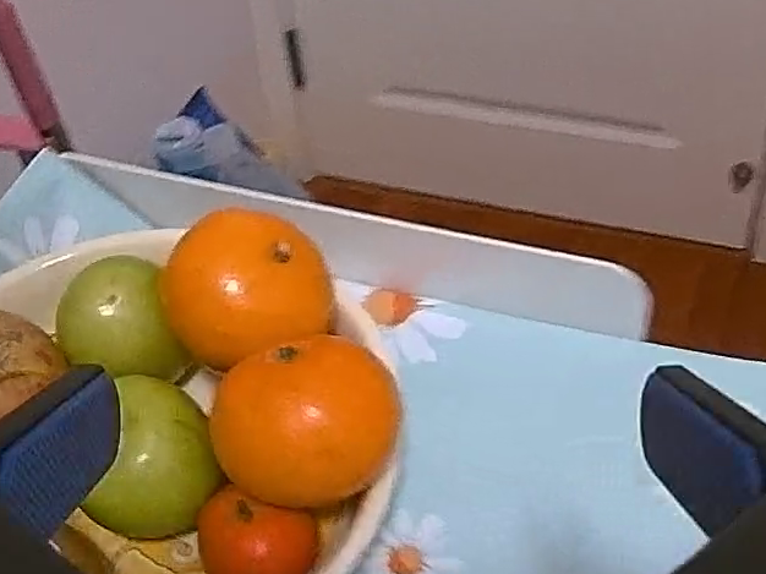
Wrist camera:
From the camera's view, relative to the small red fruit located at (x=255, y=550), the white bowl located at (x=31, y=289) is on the left.
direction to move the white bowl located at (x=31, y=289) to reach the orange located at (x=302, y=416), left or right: right
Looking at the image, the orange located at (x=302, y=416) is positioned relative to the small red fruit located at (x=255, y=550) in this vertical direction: up.
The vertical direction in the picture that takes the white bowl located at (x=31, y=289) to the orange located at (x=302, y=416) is down.
